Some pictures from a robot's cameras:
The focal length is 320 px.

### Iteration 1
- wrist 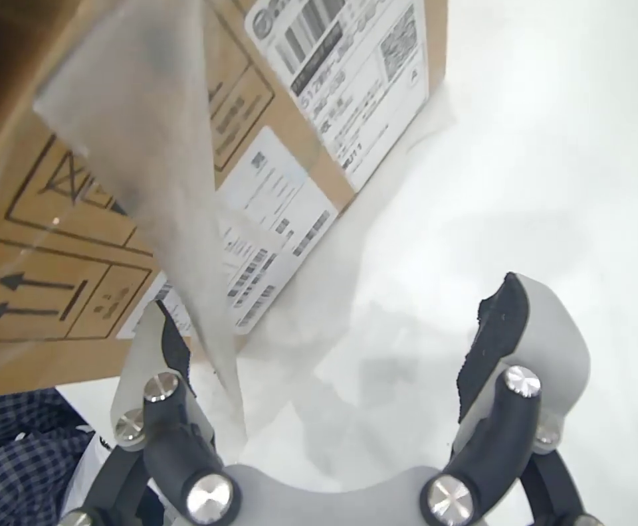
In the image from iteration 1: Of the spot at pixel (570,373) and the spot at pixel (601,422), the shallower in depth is the spot at pixel (570,373).

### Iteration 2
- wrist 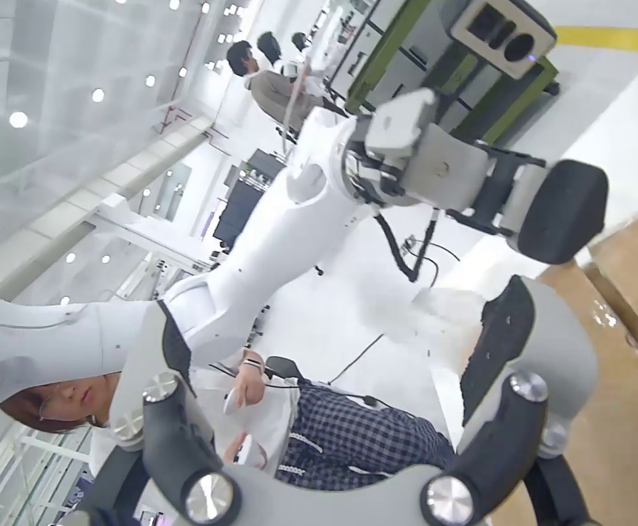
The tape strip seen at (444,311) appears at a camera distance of 52 cm.
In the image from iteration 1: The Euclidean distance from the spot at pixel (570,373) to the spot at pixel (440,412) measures 12 cm.
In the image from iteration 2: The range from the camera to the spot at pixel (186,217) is 570 cm.
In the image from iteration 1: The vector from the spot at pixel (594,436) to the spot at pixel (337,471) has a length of 14 cm.
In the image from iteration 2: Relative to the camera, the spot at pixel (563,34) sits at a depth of 153 cm.
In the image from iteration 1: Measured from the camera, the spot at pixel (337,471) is 18 cm away.
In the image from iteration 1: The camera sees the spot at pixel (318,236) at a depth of 21 cm.
